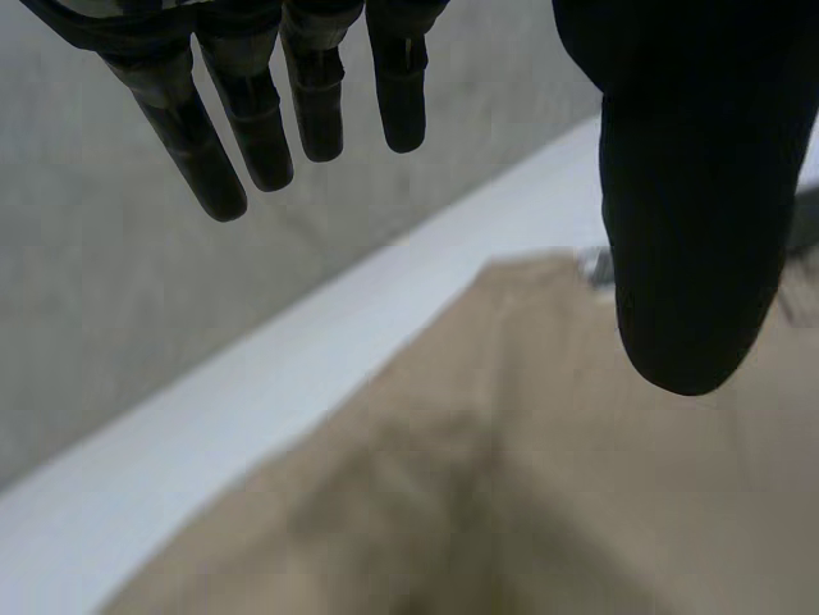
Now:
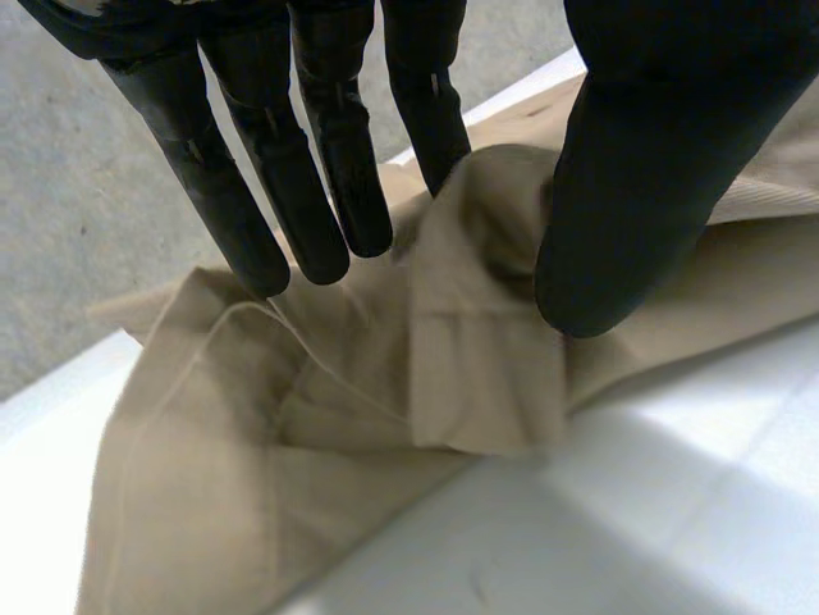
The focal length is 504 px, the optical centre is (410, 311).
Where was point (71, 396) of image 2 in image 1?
[134, 445]
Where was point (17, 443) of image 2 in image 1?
[99, 480]
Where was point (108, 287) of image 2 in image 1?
[159, 357]
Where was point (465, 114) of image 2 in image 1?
[443, 213]
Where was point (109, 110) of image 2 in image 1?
[166, 227]
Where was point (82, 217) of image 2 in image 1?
[143, 305]
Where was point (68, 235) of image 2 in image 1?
[132, 319]
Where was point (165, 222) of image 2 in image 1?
[204, 307]
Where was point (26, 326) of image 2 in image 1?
[99, 386]
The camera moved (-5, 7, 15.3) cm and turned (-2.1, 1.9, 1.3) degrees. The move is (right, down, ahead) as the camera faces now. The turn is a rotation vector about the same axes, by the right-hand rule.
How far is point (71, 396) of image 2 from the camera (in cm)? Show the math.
In image 1: (134, 445)
Lens distortion: small
Corrected for the turn = (134, 445) rotated by (2.1, -1.9, -1.3) degrees = (118, 434)
Disparity in x = 118 − 71 = 47 px
Pixels from centre = 118 − 410 = -292 px
Depth = (focal length × move right − pixels from centre × move ahead) ÷ disparity = (504 × (-5) − (-292) × 15.3) ÷ 47 = (-2520 − (-4467.6)) ÷ 47 = 1947.6 ÷ 47 = 41.4 cm
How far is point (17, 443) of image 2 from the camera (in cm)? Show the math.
In image 1: (99, 480)
Lens distortion: small
Corrected for the turn = (99, 480) rotated by (2.1, -1.9, -1.3) degrees = (83, 470)
Disparity in x = 83 − 17 = 66 px
Pixels from centre = 83 − 410 = -327 px
Depth = (focal length × move right − pixels from centre × move ahead) ÷ disparity = (504 × (-5) − (-327) × 15.3) ÷ 66 = (-2520 − (-5003.1)) ÷ 66 = 2483.1 ÷ 66 = 37.6 cm
